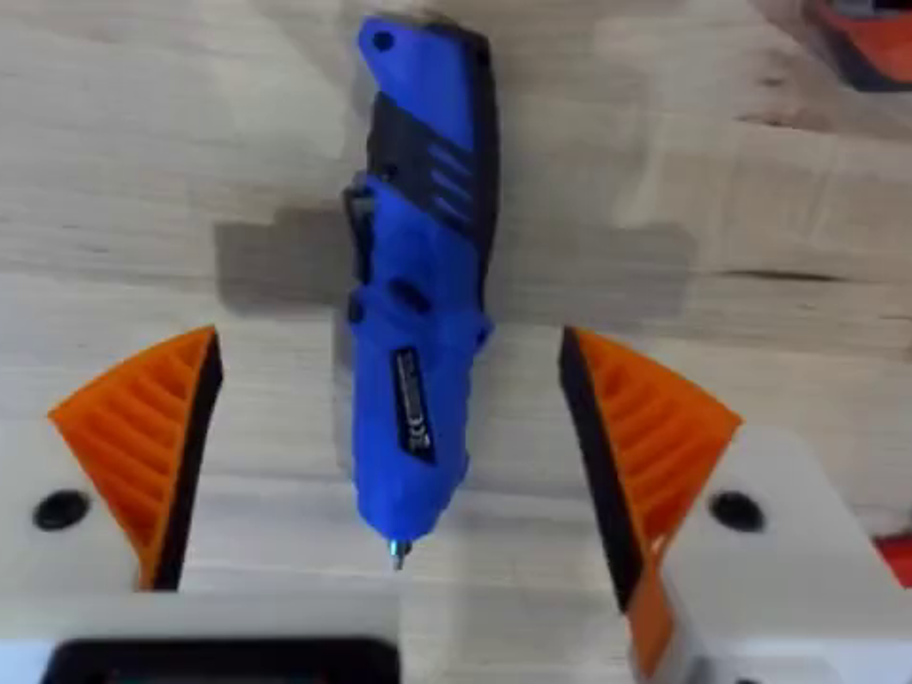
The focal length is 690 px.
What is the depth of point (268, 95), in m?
0.252
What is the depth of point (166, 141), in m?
0.257
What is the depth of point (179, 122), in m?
0.254
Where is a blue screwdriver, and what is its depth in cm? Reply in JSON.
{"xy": [422, 202], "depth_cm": 23.2}
